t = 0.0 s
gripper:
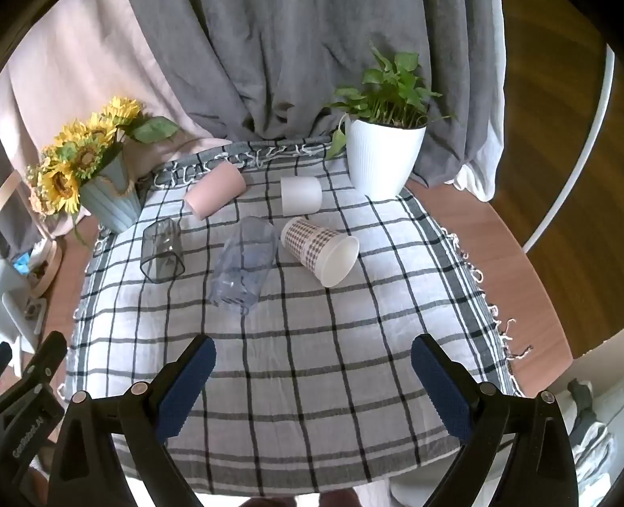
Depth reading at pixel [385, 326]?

29.5 centimetres.

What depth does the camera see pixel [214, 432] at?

21.5 centimetres.

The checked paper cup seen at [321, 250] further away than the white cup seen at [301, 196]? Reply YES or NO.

NO.

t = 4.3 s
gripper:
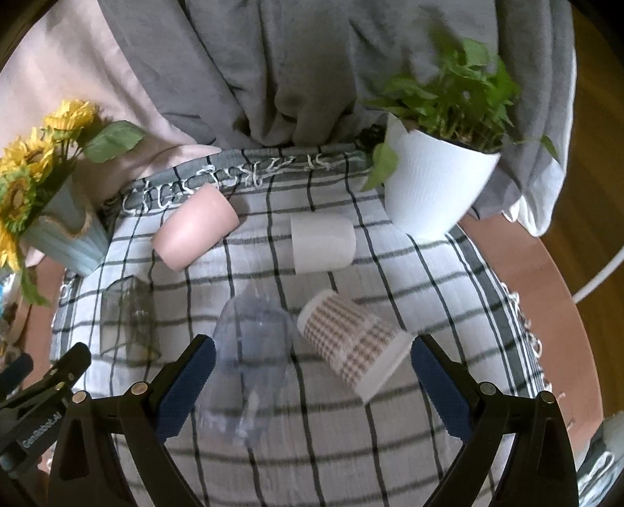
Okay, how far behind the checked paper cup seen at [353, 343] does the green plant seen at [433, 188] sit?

5.8 centimetres.

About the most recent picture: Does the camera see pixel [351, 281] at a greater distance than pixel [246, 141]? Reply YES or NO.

NO.

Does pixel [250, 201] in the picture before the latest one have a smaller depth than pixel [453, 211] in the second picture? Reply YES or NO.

NO.

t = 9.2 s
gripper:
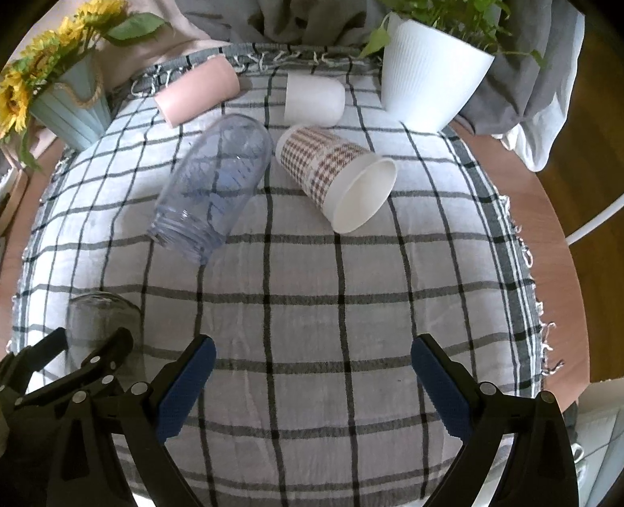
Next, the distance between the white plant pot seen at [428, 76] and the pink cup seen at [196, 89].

28.4 centimetres.

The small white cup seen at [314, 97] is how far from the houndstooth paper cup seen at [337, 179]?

13.0 centimetres.

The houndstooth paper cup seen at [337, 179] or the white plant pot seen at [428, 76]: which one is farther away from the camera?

The white plant pot.

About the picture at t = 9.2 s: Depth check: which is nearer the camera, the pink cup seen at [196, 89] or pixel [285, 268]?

Pixel [285, 268].

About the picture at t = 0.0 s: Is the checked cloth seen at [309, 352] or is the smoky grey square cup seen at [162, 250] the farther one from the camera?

The smoky grey square cup.

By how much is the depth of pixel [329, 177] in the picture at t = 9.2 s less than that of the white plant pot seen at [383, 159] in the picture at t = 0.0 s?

20.0 centimetres.

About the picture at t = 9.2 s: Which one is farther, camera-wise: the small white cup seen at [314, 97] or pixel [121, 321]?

The small white cup seen at [314, 97].

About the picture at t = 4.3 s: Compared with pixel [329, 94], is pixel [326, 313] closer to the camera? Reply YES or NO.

YES.

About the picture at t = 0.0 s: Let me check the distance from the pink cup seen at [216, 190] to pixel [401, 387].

41.8 centimetres.

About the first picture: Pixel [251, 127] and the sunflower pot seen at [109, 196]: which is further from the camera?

Pixel [251, 127].

